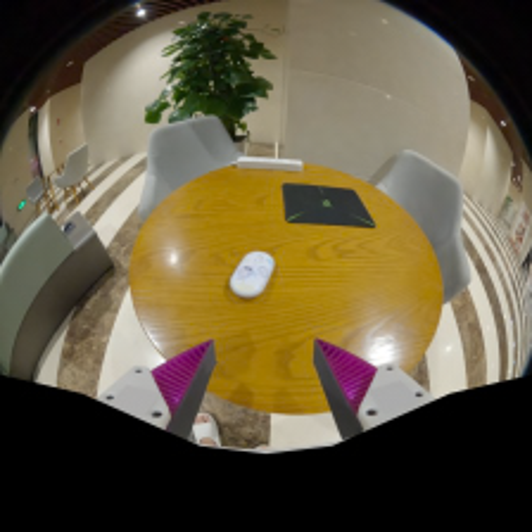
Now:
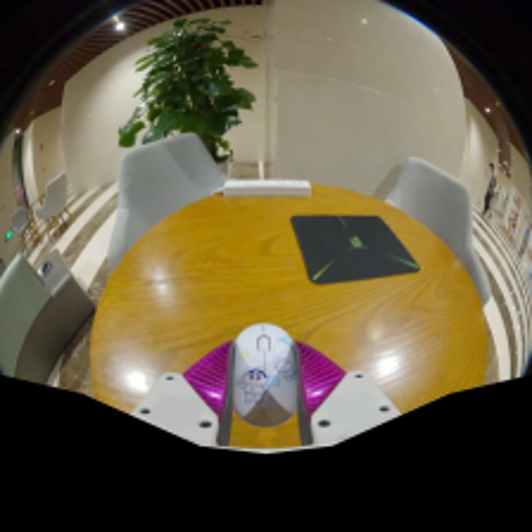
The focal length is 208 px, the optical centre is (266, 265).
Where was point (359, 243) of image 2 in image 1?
[329, 204]
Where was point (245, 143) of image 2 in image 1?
[264, 125]
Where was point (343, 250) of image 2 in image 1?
[315, 206]
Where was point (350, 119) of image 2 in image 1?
[351, 113]
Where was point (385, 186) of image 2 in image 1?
[382, 173]
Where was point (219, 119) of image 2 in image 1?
[238, 105]
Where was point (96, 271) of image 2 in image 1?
[115, 233]
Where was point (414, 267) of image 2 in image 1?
[370, 224]
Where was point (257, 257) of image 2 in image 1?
[253, 205]
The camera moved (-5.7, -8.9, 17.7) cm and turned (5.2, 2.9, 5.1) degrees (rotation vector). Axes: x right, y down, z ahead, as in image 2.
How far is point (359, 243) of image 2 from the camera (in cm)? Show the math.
In image 1: (329, 204)
Lens distortion: too large to triangulate
Estimated depth ≈ 39.4 cm
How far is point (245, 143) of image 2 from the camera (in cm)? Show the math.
In image 1: (264, 125)
Lens distortion: too large to triangulate
Estimated depth ≈ 310.4 cm
